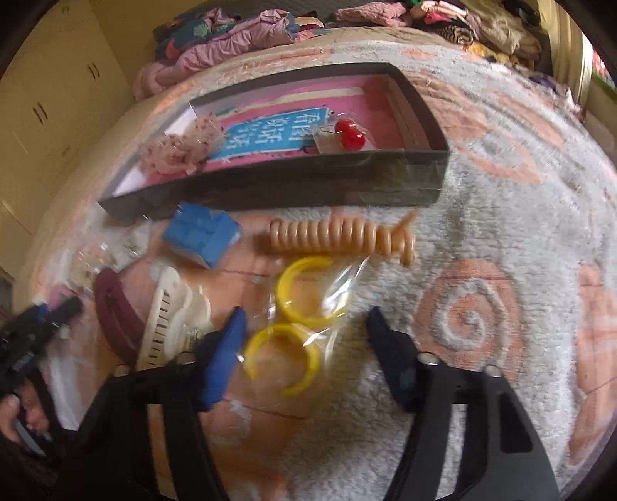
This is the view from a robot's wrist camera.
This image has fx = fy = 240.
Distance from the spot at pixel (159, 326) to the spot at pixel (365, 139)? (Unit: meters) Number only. 0.17
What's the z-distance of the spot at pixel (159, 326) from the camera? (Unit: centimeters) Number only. 10
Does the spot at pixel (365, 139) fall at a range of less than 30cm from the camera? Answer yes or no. Yes
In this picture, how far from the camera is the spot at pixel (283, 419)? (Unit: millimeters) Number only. 89
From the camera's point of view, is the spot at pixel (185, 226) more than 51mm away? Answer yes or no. Yes
